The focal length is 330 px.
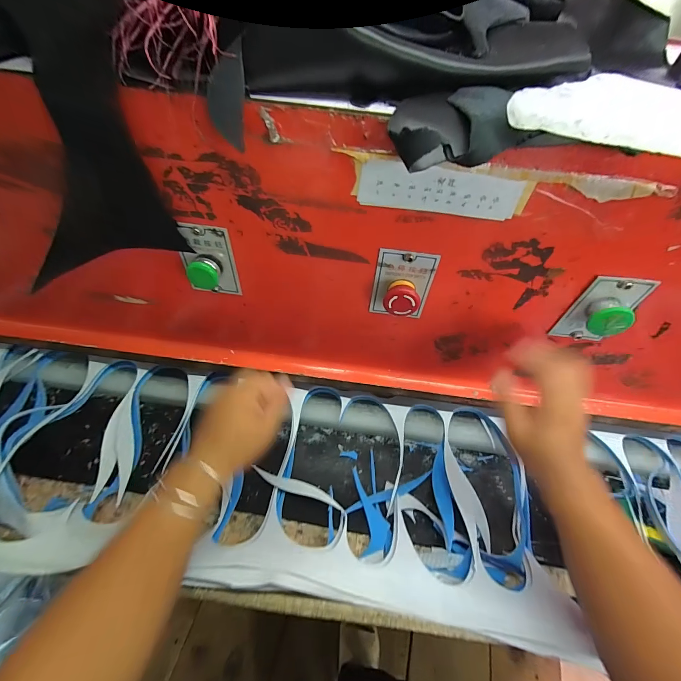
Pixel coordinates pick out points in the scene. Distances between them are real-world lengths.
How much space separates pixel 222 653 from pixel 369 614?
978mm

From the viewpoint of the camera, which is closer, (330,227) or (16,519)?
(330,227)

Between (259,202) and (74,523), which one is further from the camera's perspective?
(74,523)

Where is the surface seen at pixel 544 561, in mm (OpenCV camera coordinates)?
(261, 283, 422)

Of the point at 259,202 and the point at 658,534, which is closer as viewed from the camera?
the point at 259,202

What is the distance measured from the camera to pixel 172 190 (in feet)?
0.994

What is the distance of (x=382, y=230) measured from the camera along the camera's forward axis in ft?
1.020

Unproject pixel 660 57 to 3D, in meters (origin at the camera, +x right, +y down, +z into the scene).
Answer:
(0.418, -0.369, 0.430)

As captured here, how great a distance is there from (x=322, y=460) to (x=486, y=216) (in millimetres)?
393

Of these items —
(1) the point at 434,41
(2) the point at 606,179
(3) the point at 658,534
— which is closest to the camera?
(2) the point at 606,179

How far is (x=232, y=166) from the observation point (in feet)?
0.916

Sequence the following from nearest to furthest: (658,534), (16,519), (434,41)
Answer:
(434,41) < (16,519) < (658,534)

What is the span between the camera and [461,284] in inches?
13.74

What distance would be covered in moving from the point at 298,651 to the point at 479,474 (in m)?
0.950

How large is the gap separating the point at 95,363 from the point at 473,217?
57.6 cm

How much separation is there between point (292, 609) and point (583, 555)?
28.9 cm

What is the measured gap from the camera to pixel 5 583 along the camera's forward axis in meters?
0.652

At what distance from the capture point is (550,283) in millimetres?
334

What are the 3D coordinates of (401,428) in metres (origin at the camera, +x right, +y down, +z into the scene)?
(0.091, 0.132, 0.493)

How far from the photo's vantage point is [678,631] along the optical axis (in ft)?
0.837

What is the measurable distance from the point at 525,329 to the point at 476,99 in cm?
23.9

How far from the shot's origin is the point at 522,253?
0.311m

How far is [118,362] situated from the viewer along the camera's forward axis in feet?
1.740
